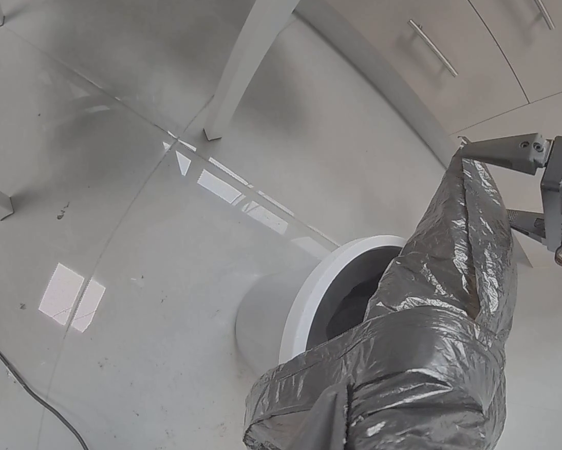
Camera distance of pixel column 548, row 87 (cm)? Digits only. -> 33.7
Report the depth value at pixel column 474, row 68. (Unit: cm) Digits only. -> 42.1
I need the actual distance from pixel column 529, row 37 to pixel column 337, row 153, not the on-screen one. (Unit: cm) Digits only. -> 46.1
